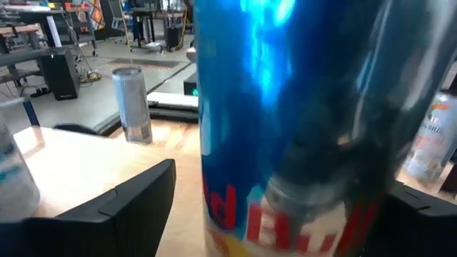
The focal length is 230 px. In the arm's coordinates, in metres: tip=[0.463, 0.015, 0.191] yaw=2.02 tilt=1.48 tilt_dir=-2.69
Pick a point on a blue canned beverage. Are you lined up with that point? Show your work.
Blue canned beverage: at (323, 70)
Where the gripper would land if lowered straight down: (245, 249)
Error right in the image ≈ 0.009 m
Error up in the image ≈ -0.044 m (as if seen from straight overhead; perspective puts the point's pixel above the landing spot)
Image right, in the arm's axes = (cos(yaw), sin(yaw)) = (cos(2.02), sin(2.02)) = (-0.434, 0.901)
Image up, in the arm's axes = (-sin(yaw), cos(yaw)) = (-0.901, -0.434)
Move = error right × image right + error up × image up = 0.009 × (-0.434, 0.901) + (-0.044) × (-0.901, -0.434) = (0.036, 0.027) m
Target = tip + move = (0.463, 0.015) + (0.036, 0.027) = (0.499, 0.042) m
Length of the move = √(0.036² + 0.027²) = 0.045 m
Lined up (within 0.02 m)? 0.045 ≥ 0.02, so no
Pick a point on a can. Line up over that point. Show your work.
Can: at (127, 75)
Where the gripper would land if lowered straight down: (245, 249)
Error right in the image ≈ -0.201 m
Error up in the image ≈ 0.339 m
Image right, in the arm's axes = (cos(yaw), sin(yaw)) = (cos(2.02), sin(2.02)) = (-0.434, 0.901)
Image up, in the arm's axes = (-sin(yaw), cos(yaw)) = (-0.901, -0.434)
Move = error right × image right + error up × image up = -0.201 × (-0.434, 0.901) + 0.339 × (-0.901, -0.434) = (-0.218, -0.328) m
Target = tip + move = (0.463, 0.015) + (-0.218, -0.328) = (0.245, -0.313) m
Length of the move = √((-0.218)² + (-0.328)²) = 0.394 m
Lined up to begin with (within 0.02 m)? 0.394 ≥ 0.02, so no
